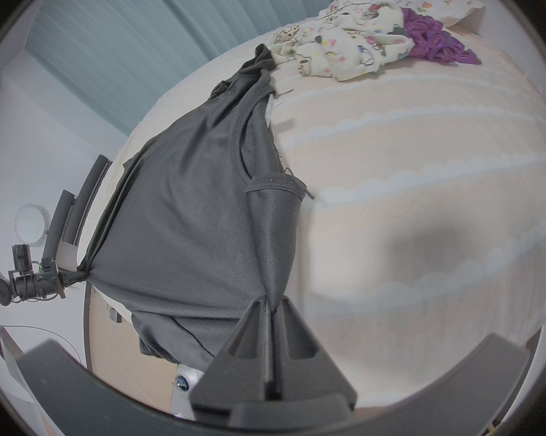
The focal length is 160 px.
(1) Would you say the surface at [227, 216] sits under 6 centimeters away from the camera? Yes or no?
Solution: No
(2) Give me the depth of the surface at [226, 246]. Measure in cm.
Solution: About 12.4 centimeters
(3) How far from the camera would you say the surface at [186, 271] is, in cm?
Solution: About 13.1 centimeters
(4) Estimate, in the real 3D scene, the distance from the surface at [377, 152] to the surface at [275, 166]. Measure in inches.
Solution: About 3.5 inches
